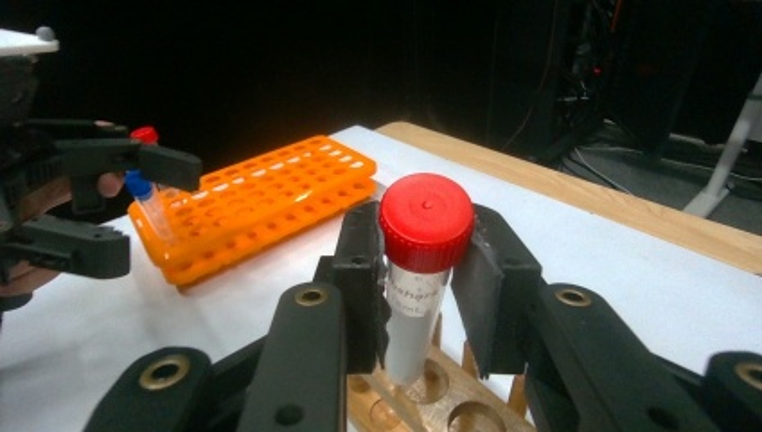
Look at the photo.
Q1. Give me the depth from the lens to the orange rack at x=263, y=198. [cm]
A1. 39.3

